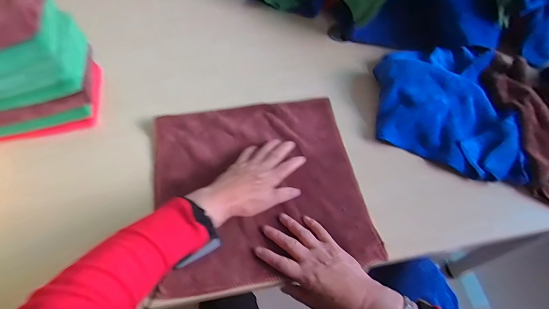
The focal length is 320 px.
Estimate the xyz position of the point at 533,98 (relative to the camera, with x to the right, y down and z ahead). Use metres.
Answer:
(0.500, -0.108, 0.637)

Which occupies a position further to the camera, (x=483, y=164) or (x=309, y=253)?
(x=483, y=164)

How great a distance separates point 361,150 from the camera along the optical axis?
57.9 cm

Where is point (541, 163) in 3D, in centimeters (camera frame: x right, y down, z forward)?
(46.1, 1.6, 56.8)

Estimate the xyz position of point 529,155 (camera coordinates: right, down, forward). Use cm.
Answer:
(44.9, 0.2, 58.0)

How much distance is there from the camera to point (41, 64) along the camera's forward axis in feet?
1.53

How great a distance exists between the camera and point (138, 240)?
1.098ft

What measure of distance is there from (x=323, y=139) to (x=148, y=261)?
0.35 metres

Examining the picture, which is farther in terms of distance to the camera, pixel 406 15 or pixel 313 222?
pixel 406 15

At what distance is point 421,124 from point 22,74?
2.079 feet

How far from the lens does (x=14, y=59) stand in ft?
1.47

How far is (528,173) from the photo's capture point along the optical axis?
56.3 cm

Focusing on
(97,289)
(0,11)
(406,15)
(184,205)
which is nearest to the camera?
(97,289)

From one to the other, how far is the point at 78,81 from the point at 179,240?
1.112ft

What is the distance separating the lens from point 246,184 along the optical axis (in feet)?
1.52

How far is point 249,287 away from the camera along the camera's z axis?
0.45 m

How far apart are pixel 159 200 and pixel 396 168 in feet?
1.37

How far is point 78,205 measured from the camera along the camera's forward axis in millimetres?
637

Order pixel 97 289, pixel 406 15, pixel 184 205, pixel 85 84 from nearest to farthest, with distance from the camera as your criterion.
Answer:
pixel 97 289 < pixel 184 205 < pixel 85 84 < pixel 406 15

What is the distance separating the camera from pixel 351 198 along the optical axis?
521mm

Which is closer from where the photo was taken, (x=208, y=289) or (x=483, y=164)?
(x=208, y=289)

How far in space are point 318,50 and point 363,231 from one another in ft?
1.45

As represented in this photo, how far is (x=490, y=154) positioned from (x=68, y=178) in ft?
2.54
